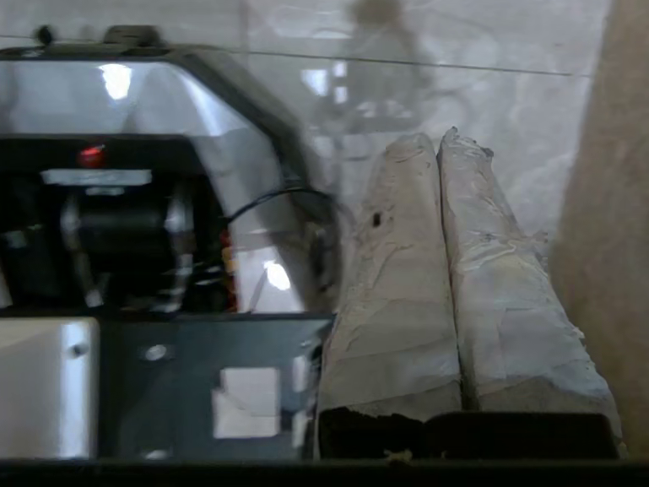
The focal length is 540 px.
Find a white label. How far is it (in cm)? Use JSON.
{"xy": [91, 177], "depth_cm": 70.8}
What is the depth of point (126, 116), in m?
0.65
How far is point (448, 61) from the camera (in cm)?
86.5
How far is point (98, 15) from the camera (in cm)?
82.1
